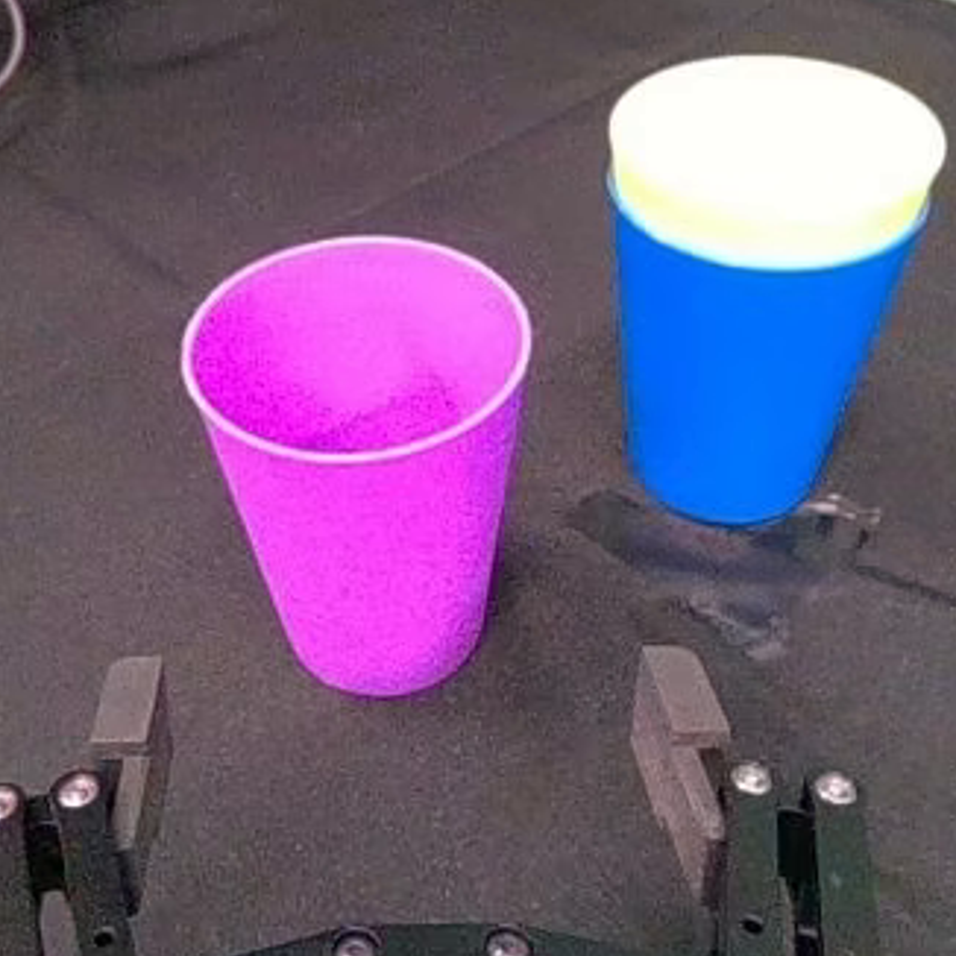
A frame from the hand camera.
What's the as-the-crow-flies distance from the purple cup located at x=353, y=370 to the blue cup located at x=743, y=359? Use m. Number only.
0.081

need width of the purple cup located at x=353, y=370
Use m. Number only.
0.054

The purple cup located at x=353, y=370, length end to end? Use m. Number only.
0.092

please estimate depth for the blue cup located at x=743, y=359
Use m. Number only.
0.233

